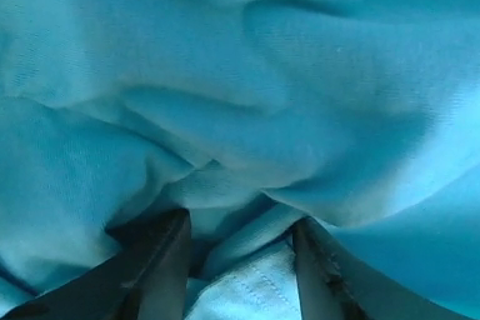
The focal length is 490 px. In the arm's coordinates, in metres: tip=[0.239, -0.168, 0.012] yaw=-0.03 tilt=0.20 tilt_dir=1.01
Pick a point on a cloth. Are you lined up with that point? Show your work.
Cloth: at (388, 49)
Spot straight below the gripper: (240, 226)
Error right in the picture ~ 0.027 m
Error up in the picture ~ 0.068 m
Picture right, in the arm's axes = (cos(yaw), sin(yaw)) = (cos(-0.03), sin(-0.03)) = (1.000, -0.030)
Picture up, in the arm's axes = (-sin(yaw), cos(yaw)) = (0.030, 1.000)
Move = error right * picture right + error up * picture up = 0.027 * (1.000, -0.030) + 0.068 * (0.030, 1.000) = (0.029, 0.067) m
Target = tip + move = (0.239, -0.168) + (0.029, 0.067) = (0.268, -0.101) m
Distance to move = sqrt(0.029**2 + 0.067**2) = 0.073 m
Lined up (within 0.02 m)? 0.073 >= 0.02, so no
